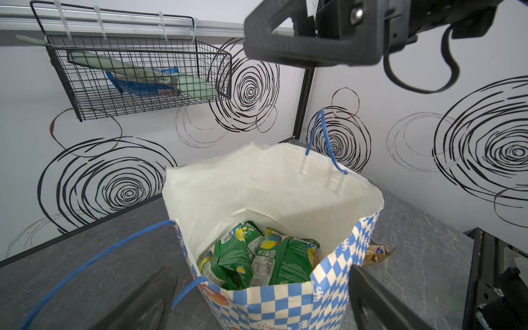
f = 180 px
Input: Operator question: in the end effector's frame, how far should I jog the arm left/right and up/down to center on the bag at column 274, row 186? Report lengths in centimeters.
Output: right by 3.1 centimeters and down by 13.2 centimeters
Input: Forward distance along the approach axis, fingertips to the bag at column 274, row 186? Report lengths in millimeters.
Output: 292 millimeters
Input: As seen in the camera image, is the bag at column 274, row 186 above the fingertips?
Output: yes
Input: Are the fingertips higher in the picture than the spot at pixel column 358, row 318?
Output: yes
